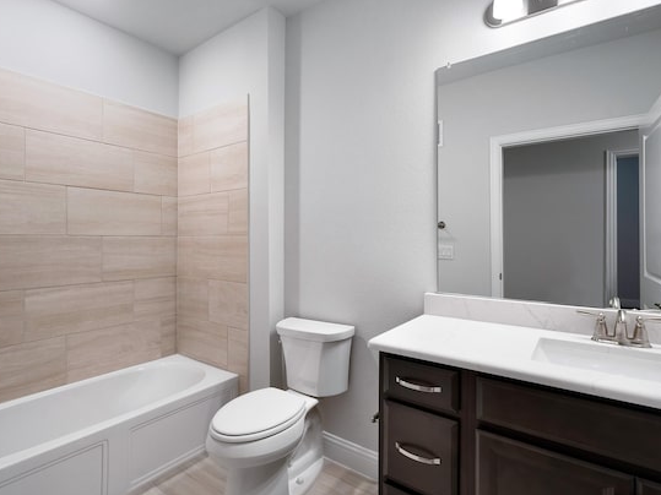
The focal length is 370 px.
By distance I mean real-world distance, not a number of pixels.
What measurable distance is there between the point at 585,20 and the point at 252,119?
1687 mm

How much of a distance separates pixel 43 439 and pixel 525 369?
95.2 inches

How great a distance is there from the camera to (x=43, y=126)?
6.72 ft

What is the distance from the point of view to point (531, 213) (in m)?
1.59

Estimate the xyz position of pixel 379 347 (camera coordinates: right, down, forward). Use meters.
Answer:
(0.17, 0.34, 1.27)

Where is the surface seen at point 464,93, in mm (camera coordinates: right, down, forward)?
(605, -700, 1706)

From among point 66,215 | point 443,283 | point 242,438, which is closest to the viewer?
point 242,438

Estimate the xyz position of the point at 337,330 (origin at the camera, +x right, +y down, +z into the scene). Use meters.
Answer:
(0.04, 0.44, 1.97)

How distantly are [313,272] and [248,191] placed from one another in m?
0.66

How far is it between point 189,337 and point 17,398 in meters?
1.00

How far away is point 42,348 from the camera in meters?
2.04

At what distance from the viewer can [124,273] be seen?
7.96 ft

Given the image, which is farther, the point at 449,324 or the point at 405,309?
the point at 405,309

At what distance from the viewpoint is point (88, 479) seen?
1645mm

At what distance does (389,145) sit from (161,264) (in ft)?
6.02

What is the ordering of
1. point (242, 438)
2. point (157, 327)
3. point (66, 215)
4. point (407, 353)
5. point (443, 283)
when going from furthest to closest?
point (157, 327) → point (66, 215) → point (443, 283) → point (242, 438) → point (407, 353)

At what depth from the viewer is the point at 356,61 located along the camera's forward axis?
79.4 inches

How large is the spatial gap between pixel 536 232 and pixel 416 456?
3.34 feet

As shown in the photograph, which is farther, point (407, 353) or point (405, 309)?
point (405, 309)

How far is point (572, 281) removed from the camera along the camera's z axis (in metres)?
1.49

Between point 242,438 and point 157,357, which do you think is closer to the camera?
point 242,438

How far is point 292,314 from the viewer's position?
90.3 inches

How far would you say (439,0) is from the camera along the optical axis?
174 centimetres
